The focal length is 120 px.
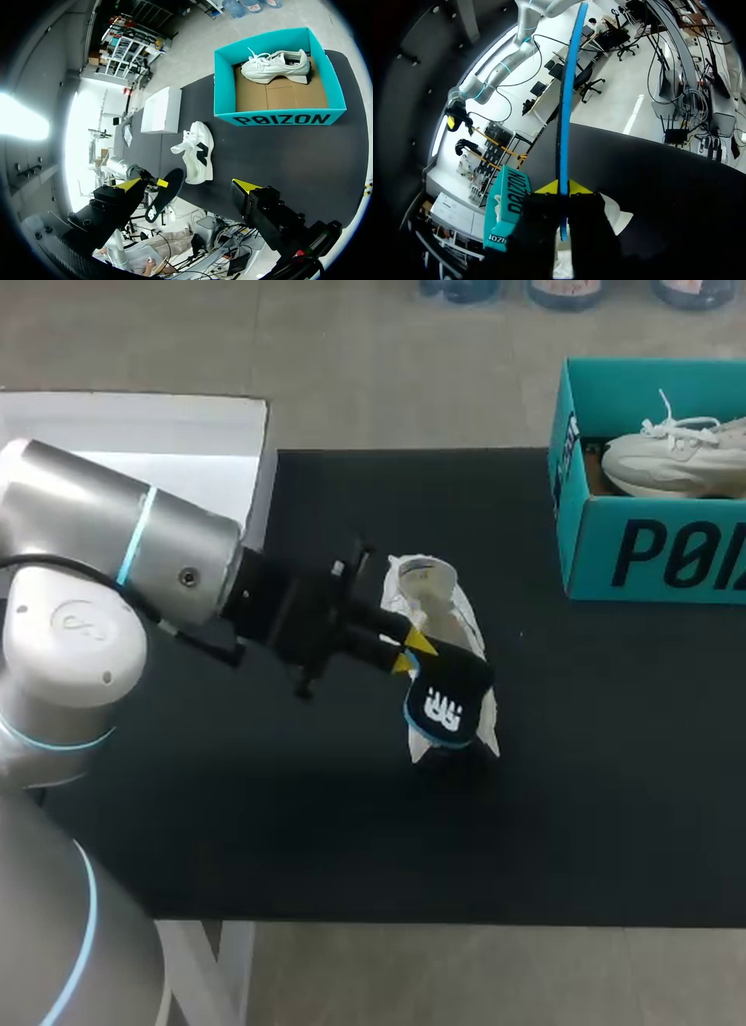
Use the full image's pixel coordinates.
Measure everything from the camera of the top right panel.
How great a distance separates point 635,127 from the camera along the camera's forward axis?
1.15 meters

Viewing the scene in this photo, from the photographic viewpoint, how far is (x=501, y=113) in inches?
107.13

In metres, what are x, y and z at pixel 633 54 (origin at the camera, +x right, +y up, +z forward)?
(1.526, 1.757, 1.816)

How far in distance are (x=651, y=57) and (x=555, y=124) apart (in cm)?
218.5

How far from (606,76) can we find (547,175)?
8.278ft

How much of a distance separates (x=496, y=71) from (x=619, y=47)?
3279 mm

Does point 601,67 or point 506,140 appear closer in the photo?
point 506,140

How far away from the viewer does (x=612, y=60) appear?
249.0 centimetres

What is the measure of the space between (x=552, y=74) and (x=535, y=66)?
3.234 feet

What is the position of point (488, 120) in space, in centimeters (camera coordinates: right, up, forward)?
(-179.7, 40.5, 260.1)

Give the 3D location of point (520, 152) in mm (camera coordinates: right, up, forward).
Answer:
(-1061, -370, 3053)

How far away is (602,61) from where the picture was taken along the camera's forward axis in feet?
9.74

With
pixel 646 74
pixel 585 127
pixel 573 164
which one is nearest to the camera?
pixel 573 164

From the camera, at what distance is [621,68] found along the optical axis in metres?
1.95

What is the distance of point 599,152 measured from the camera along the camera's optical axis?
0.36 meters

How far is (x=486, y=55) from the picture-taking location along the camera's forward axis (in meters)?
2.07

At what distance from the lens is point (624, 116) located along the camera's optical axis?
1.36 m

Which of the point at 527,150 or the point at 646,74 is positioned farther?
the point at 527,150

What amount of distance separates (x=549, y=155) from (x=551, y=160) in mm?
47

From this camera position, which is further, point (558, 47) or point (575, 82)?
point (558, 47)

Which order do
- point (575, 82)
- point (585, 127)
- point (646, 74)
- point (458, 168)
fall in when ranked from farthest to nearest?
point (458, 168), point (575, 82), point (646, 74), point (585, 127)

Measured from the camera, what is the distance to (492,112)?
103.44 inches

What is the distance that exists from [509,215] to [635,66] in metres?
2.53
